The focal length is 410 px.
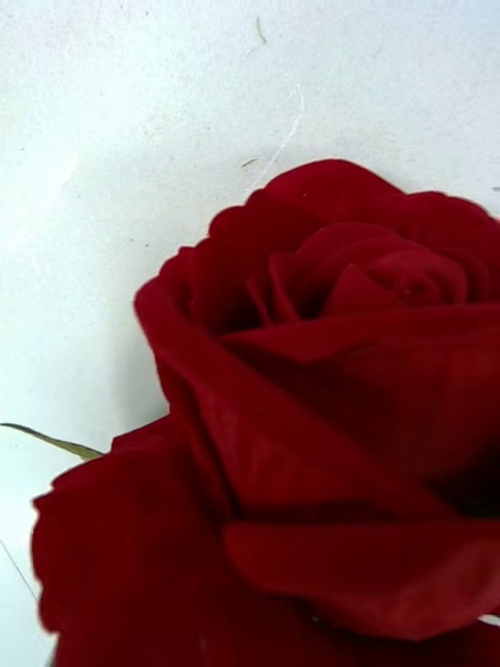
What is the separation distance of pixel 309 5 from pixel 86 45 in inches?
2.05

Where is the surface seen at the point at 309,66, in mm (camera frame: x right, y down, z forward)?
(14, -57, 86)

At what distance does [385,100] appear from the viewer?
84 millimetres

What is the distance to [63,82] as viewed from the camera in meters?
0.099

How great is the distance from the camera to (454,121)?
8.2 centimetres

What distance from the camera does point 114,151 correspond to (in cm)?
10.1

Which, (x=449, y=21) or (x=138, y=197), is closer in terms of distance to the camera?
(x=449, y=21)

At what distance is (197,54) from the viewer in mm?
90

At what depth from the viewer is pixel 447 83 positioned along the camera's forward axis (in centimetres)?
8.1

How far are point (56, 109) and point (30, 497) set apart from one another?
125 millimetres

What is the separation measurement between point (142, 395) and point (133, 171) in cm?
6.1

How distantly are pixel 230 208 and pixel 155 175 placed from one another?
0.067ft

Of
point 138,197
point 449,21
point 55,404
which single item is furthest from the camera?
point 55,404

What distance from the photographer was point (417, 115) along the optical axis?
0.083 meters

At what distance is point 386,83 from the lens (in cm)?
8.3

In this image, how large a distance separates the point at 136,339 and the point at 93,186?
42mm

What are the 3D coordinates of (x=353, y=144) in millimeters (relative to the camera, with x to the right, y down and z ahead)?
(24, -41, 88)

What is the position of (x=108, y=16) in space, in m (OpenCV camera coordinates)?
(-0.031, -0.073, 0.092)

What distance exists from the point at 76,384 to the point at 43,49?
88mm

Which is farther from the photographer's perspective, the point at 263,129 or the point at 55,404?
the point at 55,404

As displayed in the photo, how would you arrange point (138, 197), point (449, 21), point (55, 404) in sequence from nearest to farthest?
point (449, 21) < point (138, 197) < point (55, 404)

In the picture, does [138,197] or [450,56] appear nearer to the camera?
[450,56]

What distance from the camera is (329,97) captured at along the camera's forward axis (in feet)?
0.283
